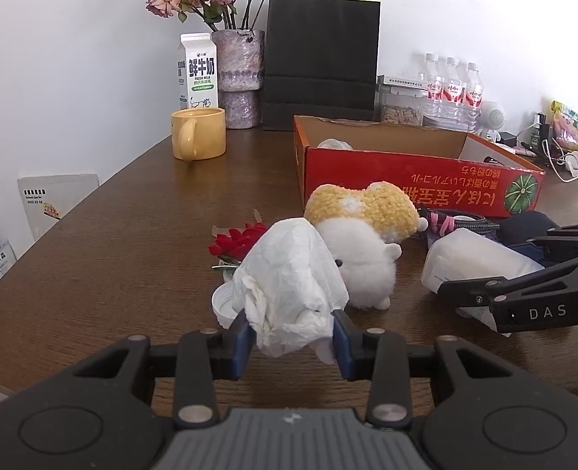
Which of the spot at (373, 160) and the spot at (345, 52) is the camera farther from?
Farther: the spot at (345, 52)
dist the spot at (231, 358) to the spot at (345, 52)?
Somewhere around 28.5 inches.
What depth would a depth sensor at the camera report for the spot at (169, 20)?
About 27.8 inches.
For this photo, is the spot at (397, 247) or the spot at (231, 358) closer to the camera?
Closer: the spot at (231, 358)
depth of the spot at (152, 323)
Looks like 8.5 inches.
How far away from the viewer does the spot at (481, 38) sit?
Its depth is about 26.8 inches.
